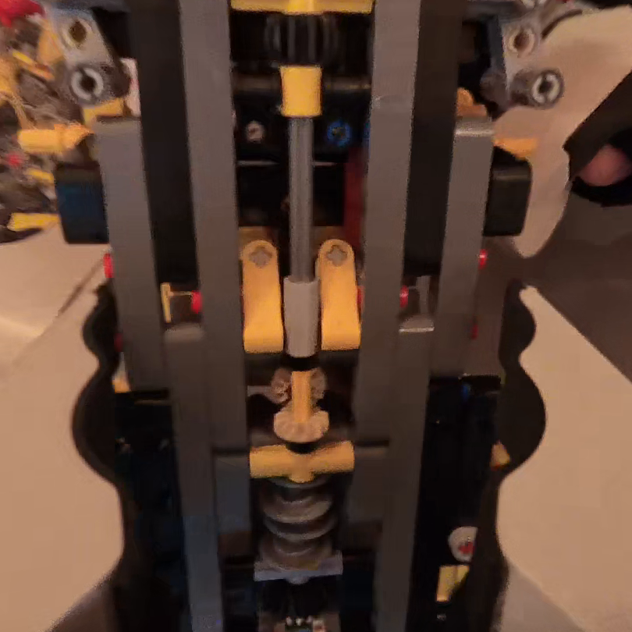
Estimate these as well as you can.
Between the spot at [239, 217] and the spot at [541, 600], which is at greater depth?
The spot at [239, 217]

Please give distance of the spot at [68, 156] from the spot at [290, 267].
4.7 centimeters

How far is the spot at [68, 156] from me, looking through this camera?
12.2 centimeters

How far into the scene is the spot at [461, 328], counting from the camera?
12.9 centimeters

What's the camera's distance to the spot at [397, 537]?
14.2 centimeters

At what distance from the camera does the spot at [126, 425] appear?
12.9 centimeters

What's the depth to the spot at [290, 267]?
12.4 centimeters

